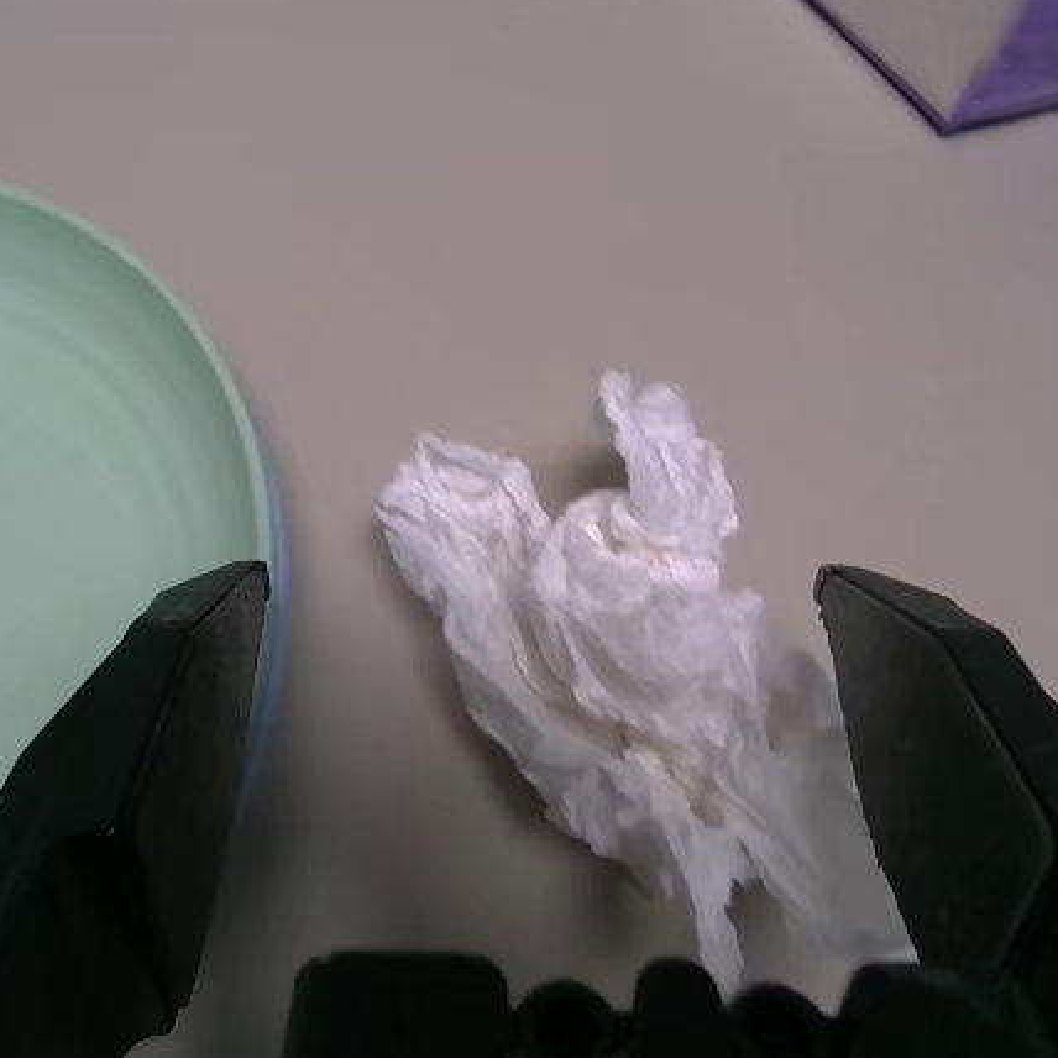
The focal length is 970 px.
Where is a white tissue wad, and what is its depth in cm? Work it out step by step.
Pixel: (678, 740)
Endpoints: (517, 764), (767, 640)
Apparent size = √((767 - 517)² + (764 - 640)²) = 279 px
Physical size ≈ 3.9 cm
Depth = focal length × physical size / apparent size = 970 × 3.9 / 279 = 13.6 cm
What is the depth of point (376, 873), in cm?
14.5
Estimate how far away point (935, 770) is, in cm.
9.0
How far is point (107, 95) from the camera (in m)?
0.251
